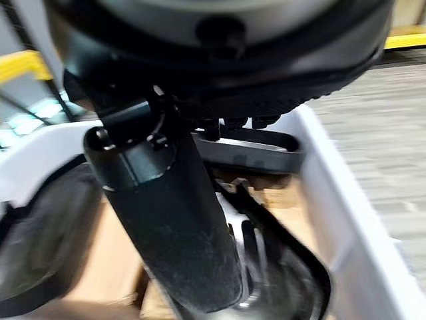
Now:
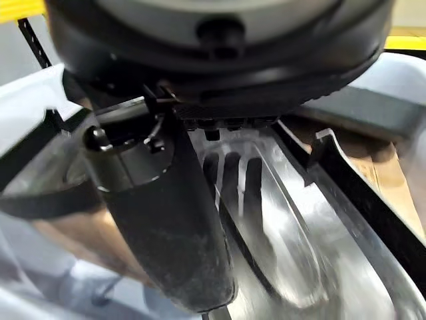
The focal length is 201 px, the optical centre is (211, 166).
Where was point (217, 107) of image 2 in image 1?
on the gripper
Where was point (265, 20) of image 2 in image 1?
on the gripper
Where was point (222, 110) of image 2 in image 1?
on the gripper
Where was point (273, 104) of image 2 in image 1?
on the gripper
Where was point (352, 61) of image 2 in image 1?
on the gripper
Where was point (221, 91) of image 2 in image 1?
on the gripper
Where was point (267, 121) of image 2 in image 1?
on the gripper
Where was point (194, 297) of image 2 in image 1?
on the gripper
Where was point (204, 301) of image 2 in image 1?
on the gripper
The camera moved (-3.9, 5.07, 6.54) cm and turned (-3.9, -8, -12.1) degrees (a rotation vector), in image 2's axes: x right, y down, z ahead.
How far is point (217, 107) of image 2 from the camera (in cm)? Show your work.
Match in image 1: it moves with the camera, so can't triangulate
Estimated depth ≈ 7.1 cm
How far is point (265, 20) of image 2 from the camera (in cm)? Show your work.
Match in image 1: it moves with the camera, so can't triangulate
Estimated depth ≈ 4.9 cm
